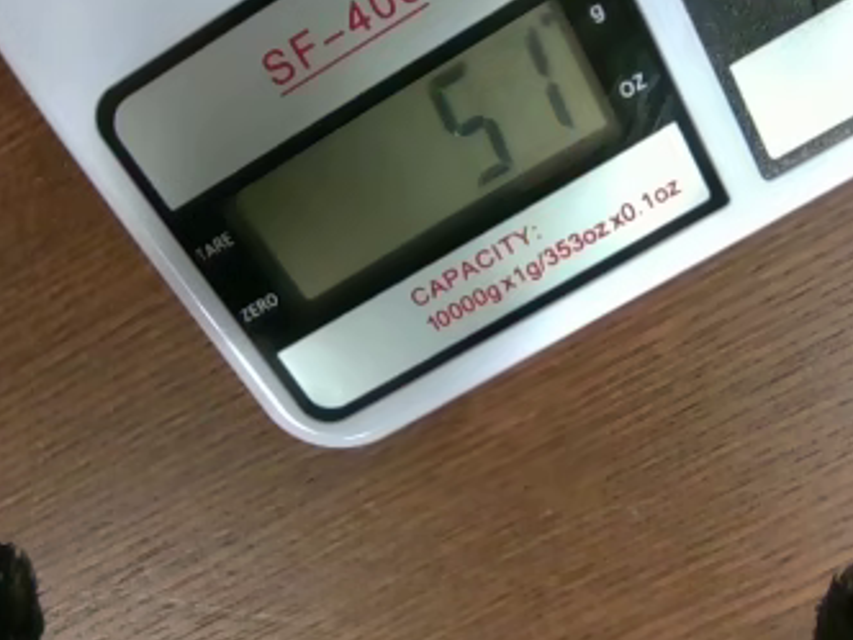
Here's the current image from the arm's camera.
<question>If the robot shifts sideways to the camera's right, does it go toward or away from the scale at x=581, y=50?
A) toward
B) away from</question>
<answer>A</answer>
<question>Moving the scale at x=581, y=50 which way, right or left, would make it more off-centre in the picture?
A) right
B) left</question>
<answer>A</answer>
